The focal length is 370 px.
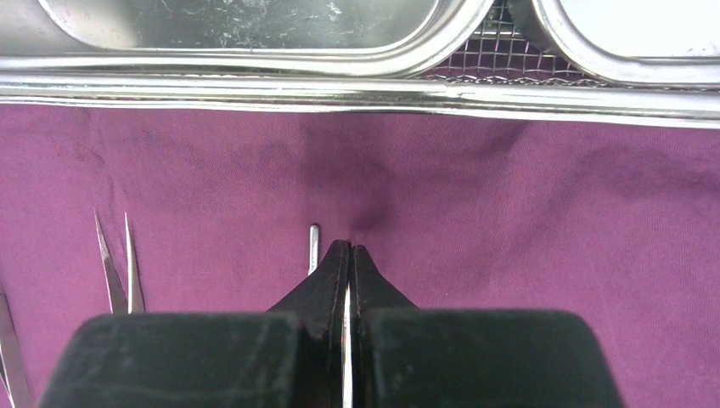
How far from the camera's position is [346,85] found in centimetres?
7.6

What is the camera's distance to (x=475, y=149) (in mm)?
140

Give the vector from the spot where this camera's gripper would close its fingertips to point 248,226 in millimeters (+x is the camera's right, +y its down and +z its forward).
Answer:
(-44, -10, 11)

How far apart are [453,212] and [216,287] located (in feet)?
0.377

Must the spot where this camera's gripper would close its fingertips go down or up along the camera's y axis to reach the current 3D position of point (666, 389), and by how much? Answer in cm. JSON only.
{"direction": "down", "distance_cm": 6.7}

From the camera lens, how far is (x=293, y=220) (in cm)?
15.8

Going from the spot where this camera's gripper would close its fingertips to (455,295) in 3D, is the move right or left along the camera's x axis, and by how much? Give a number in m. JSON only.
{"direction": "right", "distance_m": 0.047}

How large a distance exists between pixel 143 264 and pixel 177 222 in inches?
1.23

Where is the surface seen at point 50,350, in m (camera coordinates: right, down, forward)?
(-0.167, 0.077, 0.198)

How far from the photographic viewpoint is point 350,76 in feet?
0.265

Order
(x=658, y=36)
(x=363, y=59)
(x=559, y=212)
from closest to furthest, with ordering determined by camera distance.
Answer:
(x=363, y=59) → (x=658, y=36) → (x=559, y=212)

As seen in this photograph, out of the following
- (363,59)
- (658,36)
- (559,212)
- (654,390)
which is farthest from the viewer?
(654,390)

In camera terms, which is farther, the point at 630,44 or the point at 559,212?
the point at 559,212

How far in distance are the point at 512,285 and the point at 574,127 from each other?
0.069 metres

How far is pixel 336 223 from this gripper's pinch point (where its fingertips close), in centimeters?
1.5

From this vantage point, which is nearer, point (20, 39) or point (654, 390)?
point (20, 39)

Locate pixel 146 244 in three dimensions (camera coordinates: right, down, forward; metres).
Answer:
(-0.097, 0.017, 0.169)

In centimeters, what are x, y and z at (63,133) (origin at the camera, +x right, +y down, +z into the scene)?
(-12.3, -3.2, 15.3)

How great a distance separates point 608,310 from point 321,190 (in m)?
0.135

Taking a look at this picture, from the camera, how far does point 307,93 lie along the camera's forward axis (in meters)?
0.078

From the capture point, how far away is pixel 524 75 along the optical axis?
0.124 metres

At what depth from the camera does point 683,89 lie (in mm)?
79

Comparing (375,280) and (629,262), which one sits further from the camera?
(629,262)

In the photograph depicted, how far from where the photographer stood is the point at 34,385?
20.9cm

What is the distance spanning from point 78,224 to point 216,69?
138 millimetres

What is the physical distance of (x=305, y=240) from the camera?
0.161 metres

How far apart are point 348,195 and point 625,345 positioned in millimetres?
142
